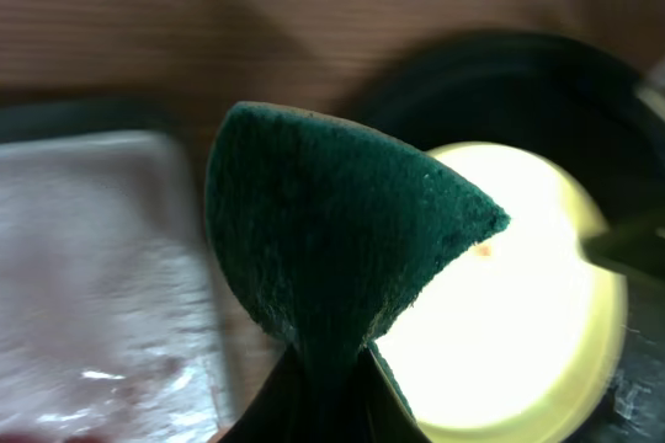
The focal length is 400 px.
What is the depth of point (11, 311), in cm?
17.9
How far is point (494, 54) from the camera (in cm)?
25.7
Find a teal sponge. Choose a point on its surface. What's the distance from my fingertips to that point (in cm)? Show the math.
Where the fingertips would meet: pixel (323, 363), depth ≈ 9.5 cm
Teal sponge: pixel (324, 234), depth ≈ 8.1 cm
Ahead = object depth - fingertip depth = 8.1 - 9.5 = -1.4 cm
Right of the fingertips ≈ 0.0 cm
Down from the fingertips ≈ -3.1 cm
Straight-line distance = √(ahead² + right² + down²) = √((-1.4)² + 0.0² + (-3.1)²) = 3.4 cm
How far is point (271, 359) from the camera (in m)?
0.21
